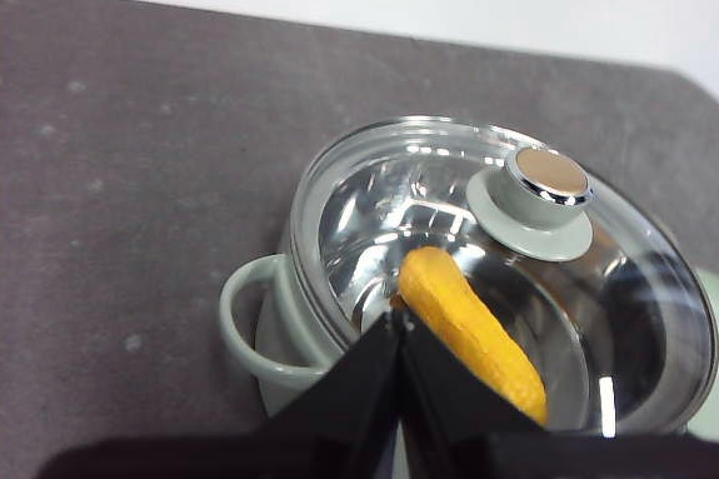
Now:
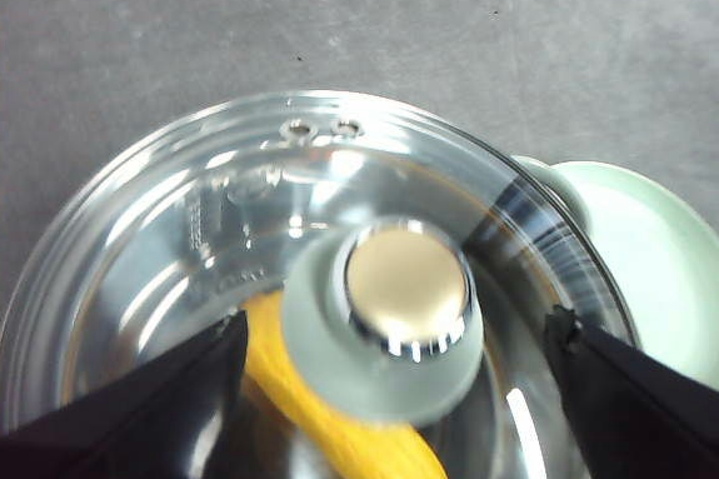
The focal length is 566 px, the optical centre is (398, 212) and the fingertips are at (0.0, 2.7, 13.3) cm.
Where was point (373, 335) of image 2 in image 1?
[533, 187]
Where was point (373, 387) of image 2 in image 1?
[521, 235]
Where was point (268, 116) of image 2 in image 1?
[456, 129]
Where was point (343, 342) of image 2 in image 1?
[506, 212]
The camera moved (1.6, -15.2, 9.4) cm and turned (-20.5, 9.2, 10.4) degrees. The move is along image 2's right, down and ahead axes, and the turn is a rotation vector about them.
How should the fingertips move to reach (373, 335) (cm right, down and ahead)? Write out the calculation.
Match in image 1: (533, 187)
Lens distortion: small
With the camera's turn undone = (533, 187) rotated by (20.5, -9.2, -10.4) degrees = (421, -43)
Disparity in y = -43 - 335 = -378 px
Pixels from centre = -43 - 212 = -255 px
Depth = (focal length * move down - pixels from centre * move ahead) / disparity = (566 * (-15.2) - (-255) * 9.4) / (-378) = (-8603.2 - (-2397)) / (-378) = -6206.2 / (-378) = 16.4 cm
Right of the camera = (x - centre x) * depth / focal length = (373 - 398) * 16.4 / 566 = -0.7 cm
Down from the camera = (y - centre y) * depth / focal length = (335 - 212) * 16.4 / 566 = 3.6 cm
Offset = (right, down, depth) - fingertips = (-0.7, 3.6, 16.4) - (0.0, 2.7, 13.3) = (-0.7, 0.9, 3.1) cm
Between the fingers? no
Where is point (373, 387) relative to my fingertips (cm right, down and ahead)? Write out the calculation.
Match in image 1: (521, 235)
Lens distortion: small
With the camera's turn undone = (521, 235) rotated by (20.5, -9.2, -10.4) degrees = (415, 13)
Disparity in y = 13 - 387 = -374 px
Pixels from centre = 13 - 212 = -199 px
Depth = (focal length * move down - pixels from centre * move ahead) / disparity = (566 * (-15.2) - (-199) * 9.4) / (-374) = (-8603.2 - (-1870.6)) / (-374) = -6732.6 / (-374) = 18.0 cm
Right of the camera = (x - centre x) * depth / focal length = (373 - 398) * 18.0 / 566 = -0.8 cm
Down from the camera = (y - centre y) * depth / focal length = (387 - 212) * 18.0 / 566 = 5.6 cm
Offset = (right, down, depth) - fingertips = (-0.8, 5.6, 18.0) - (0.0, 2.7, 13.3) = (-0.8, 2.9, 4.7) cm
Between the fingers? no
